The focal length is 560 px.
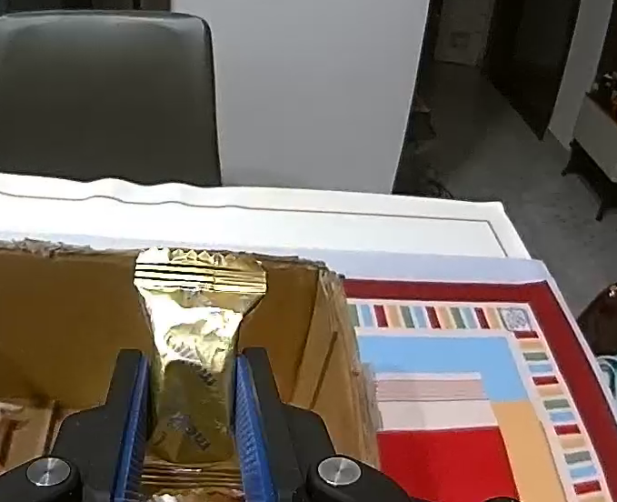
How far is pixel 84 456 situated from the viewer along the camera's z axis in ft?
0.257

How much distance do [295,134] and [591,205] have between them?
151.1cm

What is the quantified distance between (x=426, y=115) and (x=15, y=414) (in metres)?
2.312

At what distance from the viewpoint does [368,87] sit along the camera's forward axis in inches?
51.31

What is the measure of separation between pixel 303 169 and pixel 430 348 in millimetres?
1025

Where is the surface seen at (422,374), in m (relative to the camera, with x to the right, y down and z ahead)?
(0.091, 0.096, 0.428)

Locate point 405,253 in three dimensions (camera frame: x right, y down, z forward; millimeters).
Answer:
(97, 3, 551)

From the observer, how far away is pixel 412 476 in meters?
0.354

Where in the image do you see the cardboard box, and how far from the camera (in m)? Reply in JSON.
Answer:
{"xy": [92, 316], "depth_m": 0.283}

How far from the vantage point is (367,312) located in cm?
47.6

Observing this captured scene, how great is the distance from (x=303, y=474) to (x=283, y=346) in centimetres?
23.2

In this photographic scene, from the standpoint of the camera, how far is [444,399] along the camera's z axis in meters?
0.412

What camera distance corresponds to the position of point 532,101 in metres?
2.729

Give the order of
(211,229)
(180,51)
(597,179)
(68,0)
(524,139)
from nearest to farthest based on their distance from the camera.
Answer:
(211,229) < (180,51) < (68,0) < (597,179) < (524,139)

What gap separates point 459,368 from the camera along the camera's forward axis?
437 millimetres

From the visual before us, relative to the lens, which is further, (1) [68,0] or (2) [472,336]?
(1) [68,0]

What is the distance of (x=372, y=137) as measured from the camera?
4.564 ft

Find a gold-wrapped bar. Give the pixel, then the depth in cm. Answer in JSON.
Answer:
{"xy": [196, 361], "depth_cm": 11.3}

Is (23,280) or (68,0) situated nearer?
(23,280)
